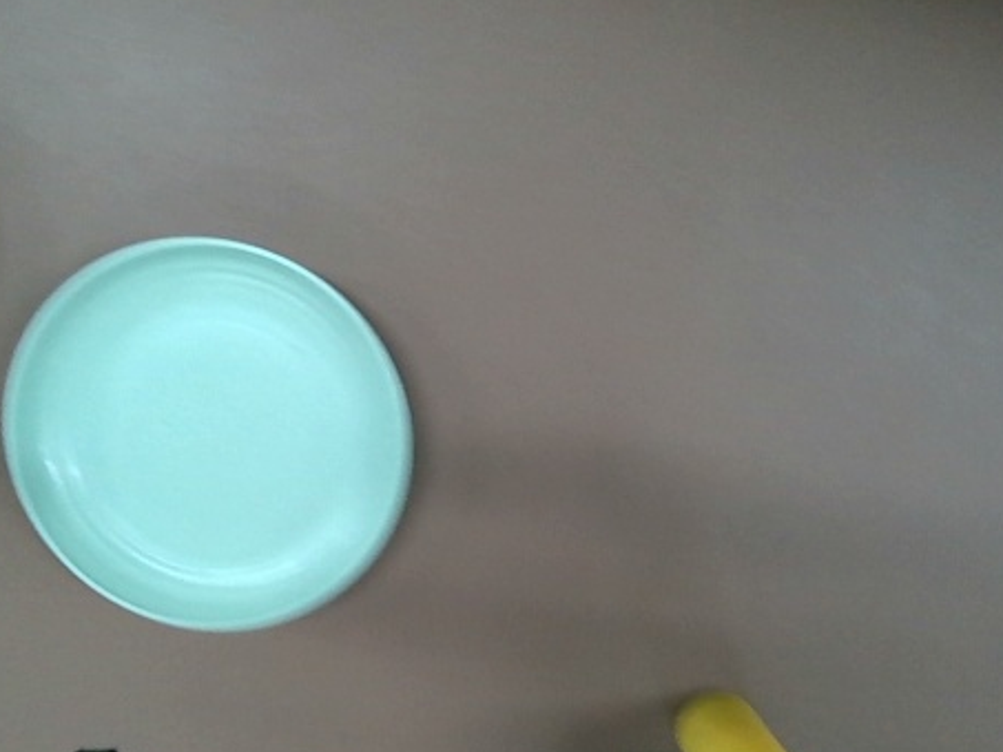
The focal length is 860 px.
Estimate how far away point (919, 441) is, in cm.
46.1
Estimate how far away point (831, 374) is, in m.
0.45
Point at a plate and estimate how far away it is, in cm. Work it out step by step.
Location: (207, 421)
Edge pixels: (5, 434), (410, 434)
Size in pixels = 410 − 5 = 405 px
Actual size ≈ 20.1 cm
Distance from the camera = focal length × actual size / size in pixels = 860 × 20.1 / 405 = 42.7 cm
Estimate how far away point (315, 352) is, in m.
0.43
